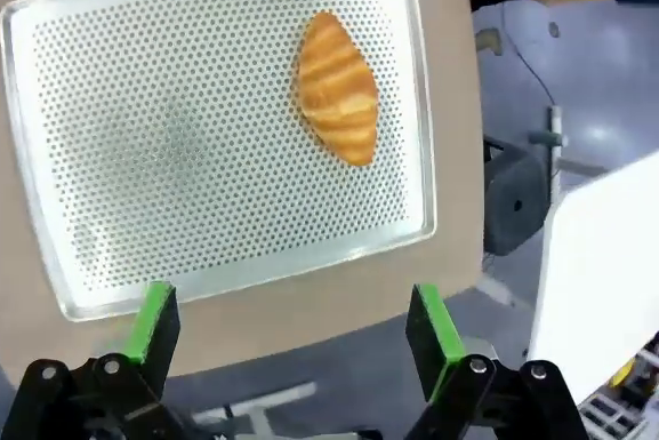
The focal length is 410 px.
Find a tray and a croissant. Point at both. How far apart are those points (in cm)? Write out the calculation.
Tray: at (158, 143), depth ≈ 35.7 cm
Croissant: at (335, 87), depth ≈ 34.8 cm
Offset across the image ≈ 16.4 cm
Depth offset = 35.7 - 34.8 = 0.9 cm
Distance = √(offset across the image² + depth offset²) = √(16.4² + 0.9²) = 16.4 cm
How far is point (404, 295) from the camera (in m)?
0.468
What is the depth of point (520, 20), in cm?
152.6
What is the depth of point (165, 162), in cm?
36.3
